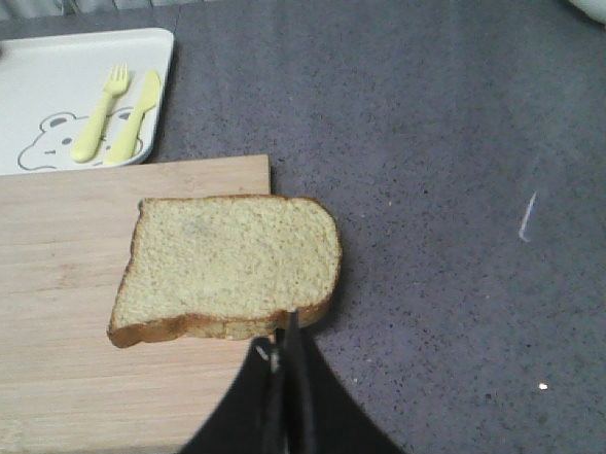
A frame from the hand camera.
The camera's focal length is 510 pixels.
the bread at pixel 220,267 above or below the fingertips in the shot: above
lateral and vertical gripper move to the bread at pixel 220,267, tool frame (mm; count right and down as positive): -39, 63
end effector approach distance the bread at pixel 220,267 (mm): 200
